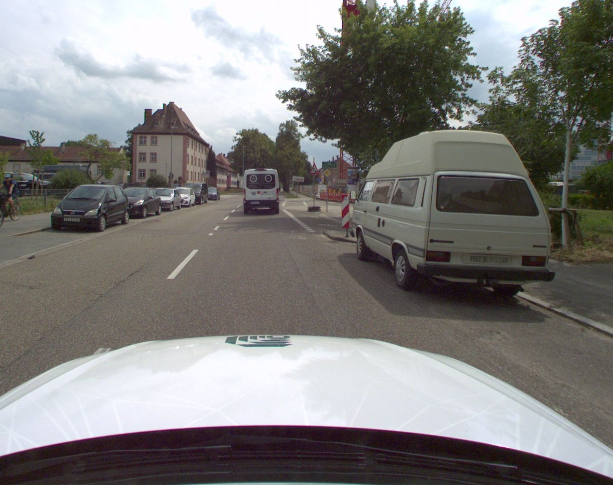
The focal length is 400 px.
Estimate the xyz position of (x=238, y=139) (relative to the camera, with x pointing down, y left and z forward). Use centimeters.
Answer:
(-1973, 1370, 7479)

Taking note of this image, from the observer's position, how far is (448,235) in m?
5.81

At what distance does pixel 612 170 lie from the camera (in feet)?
42.0

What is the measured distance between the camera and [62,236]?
1143 cm

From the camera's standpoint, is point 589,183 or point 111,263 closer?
point 111,263

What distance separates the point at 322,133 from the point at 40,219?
1388 centimetres

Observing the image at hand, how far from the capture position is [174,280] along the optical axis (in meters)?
6.42

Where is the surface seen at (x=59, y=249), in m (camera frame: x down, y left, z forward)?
(0.20, 6.19, 9.24)

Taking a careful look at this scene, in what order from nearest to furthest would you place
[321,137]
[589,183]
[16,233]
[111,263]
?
[111,263], [16,233], [589,183], [321,137]

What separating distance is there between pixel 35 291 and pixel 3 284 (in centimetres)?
89

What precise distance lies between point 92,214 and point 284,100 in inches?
427

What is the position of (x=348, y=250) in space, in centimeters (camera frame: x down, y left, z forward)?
(15, -97, 1027)

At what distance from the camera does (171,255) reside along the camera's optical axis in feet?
28.1

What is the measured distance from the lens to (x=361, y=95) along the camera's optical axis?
20.8m

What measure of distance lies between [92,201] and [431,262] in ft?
38.0

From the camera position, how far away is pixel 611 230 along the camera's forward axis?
12498 millimetres

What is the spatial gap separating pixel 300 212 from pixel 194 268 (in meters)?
17.0

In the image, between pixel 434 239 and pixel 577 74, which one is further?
pixel 577 74

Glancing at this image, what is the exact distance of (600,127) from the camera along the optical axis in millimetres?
9022

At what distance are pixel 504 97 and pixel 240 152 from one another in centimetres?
6668

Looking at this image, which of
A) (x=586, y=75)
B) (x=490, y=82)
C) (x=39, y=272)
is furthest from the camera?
(x=490, y=82)

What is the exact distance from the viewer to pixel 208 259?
8.53 metres

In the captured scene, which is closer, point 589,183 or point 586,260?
point 586,260
